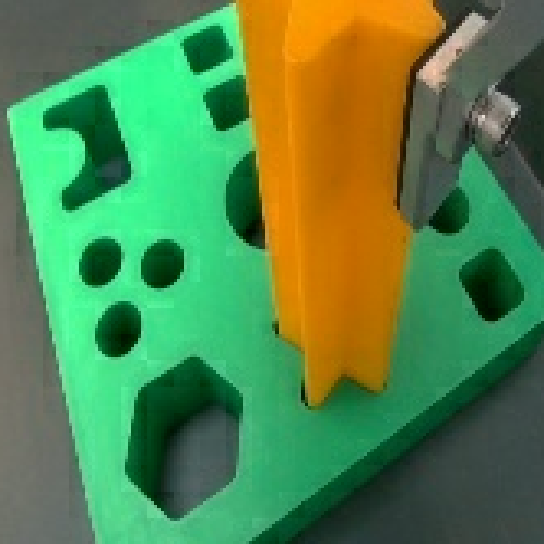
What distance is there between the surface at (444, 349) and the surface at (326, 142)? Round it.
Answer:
Approx. 14cm
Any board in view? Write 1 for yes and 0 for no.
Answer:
1
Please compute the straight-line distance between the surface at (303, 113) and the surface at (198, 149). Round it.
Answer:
Approx. 18cm
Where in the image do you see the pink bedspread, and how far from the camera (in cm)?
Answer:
Not in the image
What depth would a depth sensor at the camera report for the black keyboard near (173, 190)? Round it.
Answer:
Black keyboard not found
